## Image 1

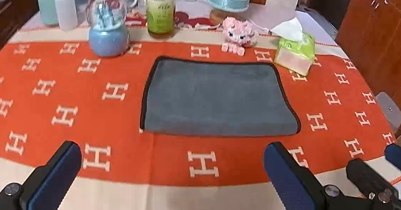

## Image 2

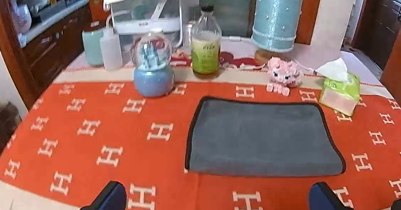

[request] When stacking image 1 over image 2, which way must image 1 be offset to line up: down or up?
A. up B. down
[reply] B. down
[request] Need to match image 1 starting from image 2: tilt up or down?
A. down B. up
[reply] A. down
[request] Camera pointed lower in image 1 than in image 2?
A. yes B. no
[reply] A. yes
